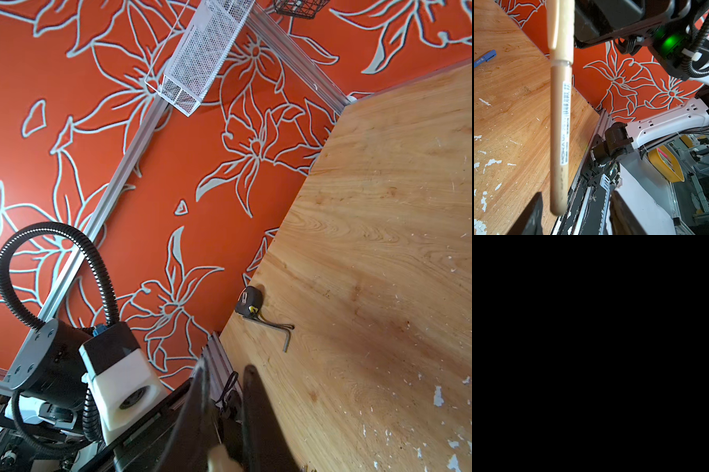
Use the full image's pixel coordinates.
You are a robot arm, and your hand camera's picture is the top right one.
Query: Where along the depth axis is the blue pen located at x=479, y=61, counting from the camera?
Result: 359 millimetres.
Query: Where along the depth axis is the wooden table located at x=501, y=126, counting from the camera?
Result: 320 millimetres.
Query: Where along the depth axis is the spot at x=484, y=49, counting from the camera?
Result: 402 millimetres.
